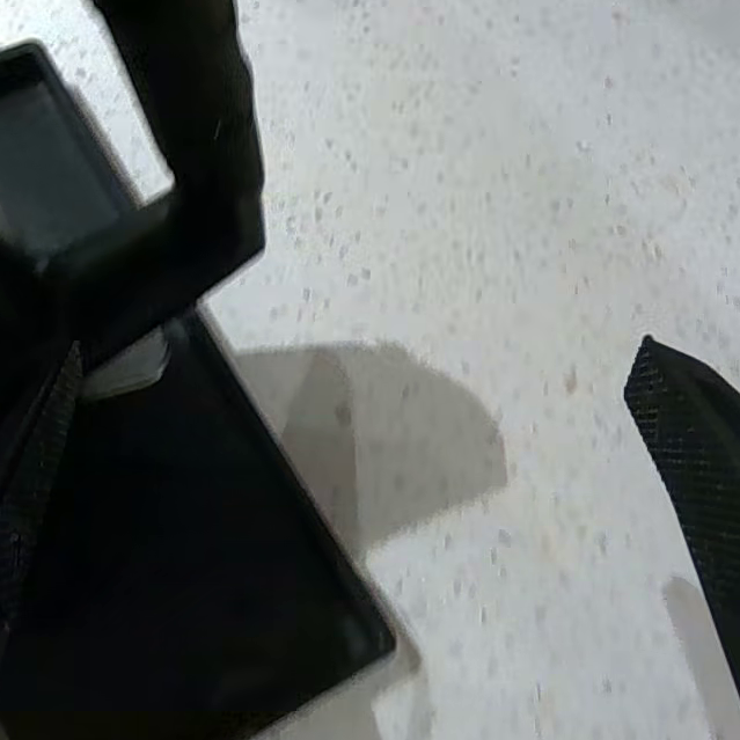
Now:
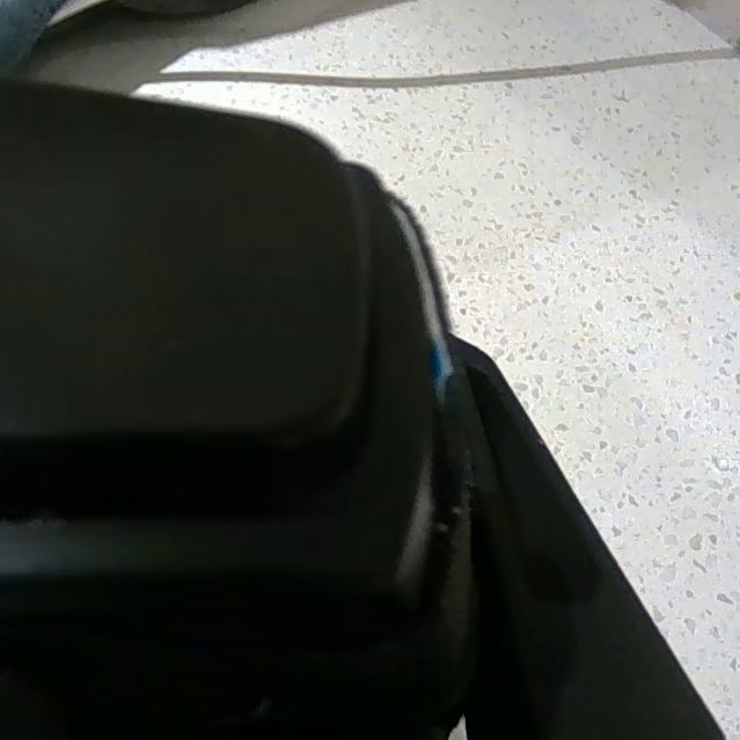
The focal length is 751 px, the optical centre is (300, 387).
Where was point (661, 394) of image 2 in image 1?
[538, 94]
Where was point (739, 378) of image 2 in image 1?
[608, 80]
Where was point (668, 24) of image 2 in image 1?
out of view
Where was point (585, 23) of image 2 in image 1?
out of view
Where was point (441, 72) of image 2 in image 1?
out of view
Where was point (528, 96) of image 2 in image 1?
out of view
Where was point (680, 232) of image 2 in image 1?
out of view
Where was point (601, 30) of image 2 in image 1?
out of view
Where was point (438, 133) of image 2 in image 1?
out of view
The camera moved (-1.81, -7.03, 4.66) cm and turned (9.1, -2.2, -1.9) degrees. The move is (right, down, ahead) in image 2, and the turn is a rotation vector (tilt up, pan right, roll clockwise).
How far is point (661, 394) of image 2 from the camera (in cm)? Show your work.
Match in image 1: (538, 94)
Lens distortion: small
With the camera's turn undone = (538, 94) rotated by (-9.1, 2.2, 1.9) degrees = (566, 230)
Shift in y = 230 - 394 = -164 px
Pixels from centre = 230 - 387 = -157 px
Depth = (focal length × move down - pixels from centre × move ahead) / shift = (751 × (-7.03) - (-157) × 4.66) / (-164) = (-5279.53 - (-731.62)) / (-164) = -4547.91 / (-164) = 27.7 cm
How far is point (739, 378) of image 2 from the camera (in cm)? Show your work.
Match in image 1: (608, 80)
Lens distortion: small
With the camera's turn undone = (608, 80) rotated by (-9.1, 2.2, 1.9) degrees = (634, 218)
Shift in y = 218 - 378 = -160 px
Pixels from centre = 218 - 387 = -169 px
Depth = (focal length × move down - pixels from centre × move ahead) / shift = (751 × (-7.03) - (-169) × 4.66) / (-160) = (-5279.53 - (-787.54)) / (-160) = -4491.99 / (-160) = 28.1 cm
